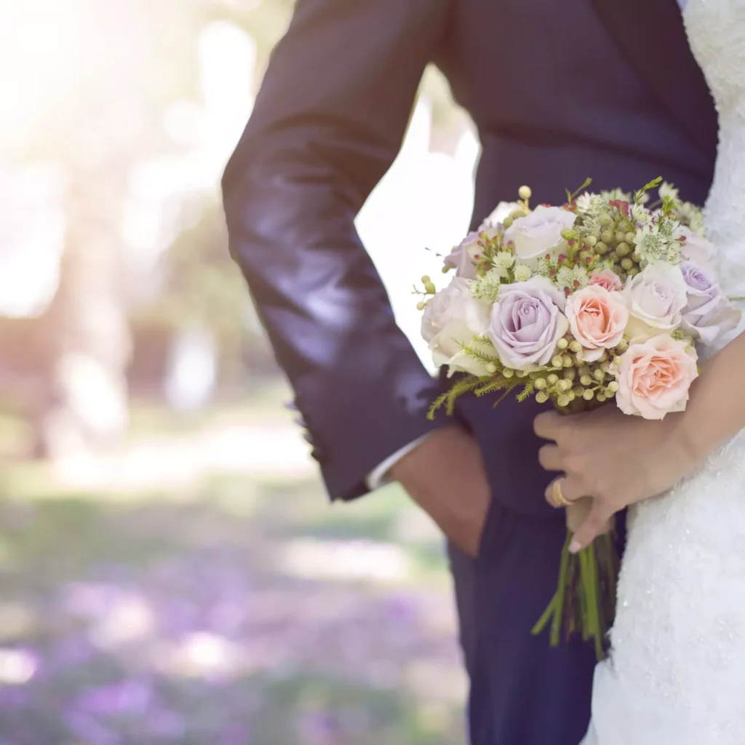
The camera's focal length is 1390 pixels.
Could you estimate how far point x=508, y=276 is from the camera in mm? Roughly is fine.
1055
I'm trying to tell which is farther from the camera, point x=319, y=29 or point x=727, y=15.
point x=319, y=29
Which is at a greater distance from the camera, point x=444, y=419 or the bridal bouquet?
point x=444, y=419
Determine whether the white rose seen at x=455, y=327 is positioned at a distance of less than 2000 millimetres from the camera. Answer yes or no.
yes
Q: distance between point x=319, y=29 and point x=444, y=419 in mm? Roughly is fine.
365
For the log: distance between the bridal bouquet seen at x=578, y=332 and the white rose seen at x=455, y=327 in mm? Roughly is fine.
105
